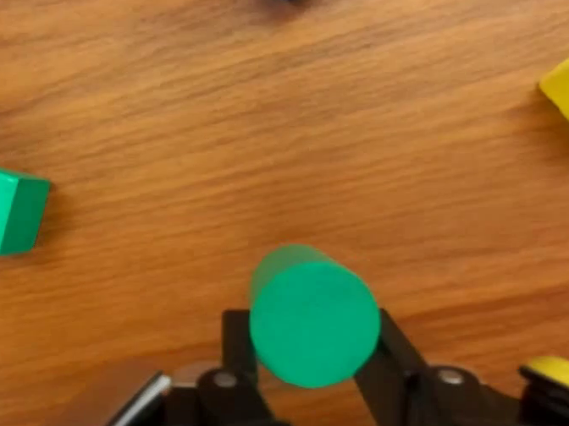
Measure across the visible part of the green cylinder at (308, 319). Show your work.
Physical size: about 3.1 cm
Opposite edges: (273, 373), (343, 266)
Size in the image = sqrt((343 - 273)^2 + (373 - 266)^2) = 128 px
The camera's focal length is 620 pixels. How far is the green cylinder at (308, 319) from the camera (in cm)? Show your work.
Distance = focal length * physical size / size in the image = 620 * 3.1 / 128 = 15.0 cm
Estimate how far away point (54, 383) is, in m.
0.26
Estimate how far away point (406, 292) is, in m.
0.23
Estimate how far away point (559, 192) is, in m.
0.22
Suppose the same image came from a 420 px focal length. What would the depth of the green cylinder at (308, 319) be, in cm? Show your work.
Distance = focal length * physical size / size in the image = 420 * 3.1 / 128 = 10.2 cm
